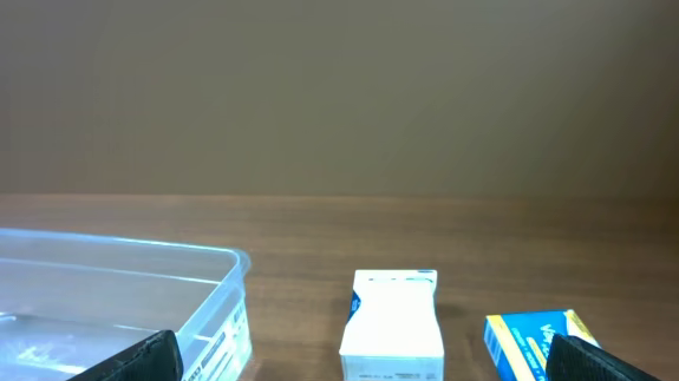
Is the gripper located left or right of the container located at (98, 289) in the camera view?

right

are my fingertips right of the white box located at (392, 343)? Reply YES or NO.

NO.

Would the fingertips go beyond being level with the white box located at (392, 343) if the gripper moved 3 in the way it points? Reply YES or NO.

NO.

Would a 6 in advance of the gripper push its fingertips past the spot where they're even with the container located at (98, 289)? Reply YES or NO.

NO.

